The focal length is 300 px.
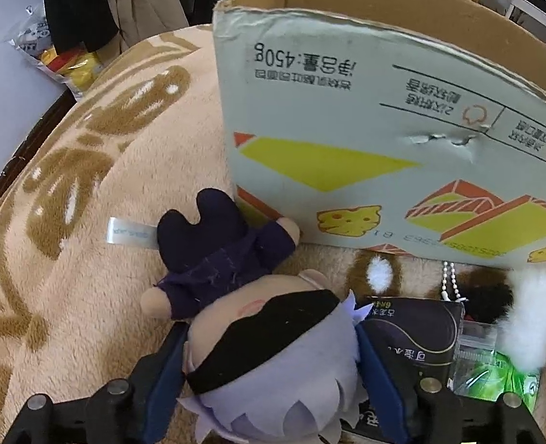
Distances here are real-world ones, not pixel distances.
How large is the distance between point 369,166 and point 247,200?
5.2 cm

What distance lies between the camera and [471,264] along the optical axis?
14.5cm

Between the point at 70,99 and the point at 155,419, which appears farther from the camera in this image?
the point at 70,99

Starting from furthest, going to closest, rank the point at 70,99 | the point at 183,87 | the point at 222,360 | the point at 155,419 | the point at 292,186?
the point at 70,99, the point at 183,87, the point at 292,186, the point at 222,360, the point at 155,419

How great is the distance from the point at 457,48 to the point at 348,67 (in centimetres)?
2.9

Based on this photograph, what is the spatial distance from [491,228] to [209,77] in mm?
237

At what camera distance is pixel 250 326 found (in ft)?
0.299

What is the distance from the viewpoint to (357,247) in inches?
5.71

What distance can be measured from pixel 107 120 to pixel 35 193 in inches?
3.43

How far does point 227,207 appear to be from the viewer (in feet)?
0.403

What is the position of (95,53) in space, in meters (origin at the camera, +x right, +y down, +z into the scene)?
(-0.508, -0.500, 0.650)

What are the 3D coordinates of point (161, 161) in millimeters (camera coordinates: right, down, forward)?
(-72, -40, 183)

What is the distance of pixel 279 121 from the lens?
0.281 ft

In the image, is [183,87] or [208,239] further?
[183,87]

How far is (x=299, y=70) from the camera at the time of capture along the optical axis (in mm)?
69

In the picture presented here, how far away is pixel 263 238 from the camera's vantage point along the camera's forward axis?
11.6 cm

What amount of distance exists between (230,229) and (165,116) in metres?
0.139

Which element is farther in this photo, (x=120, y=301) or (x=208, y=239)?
(x=120, y=301)

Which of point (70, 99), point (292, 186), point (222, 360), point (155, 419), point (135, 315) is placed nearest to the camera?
point (155, 419)

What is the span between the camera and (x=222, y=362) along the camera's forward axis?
0.086m

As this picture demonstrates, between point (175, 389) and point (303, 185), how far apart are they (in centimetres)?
8.6

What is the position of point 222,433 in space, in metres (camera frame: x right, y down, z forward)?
(-0.018, 0.072, 0.083)

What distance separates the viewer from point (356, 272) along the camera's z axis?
14.5 cm
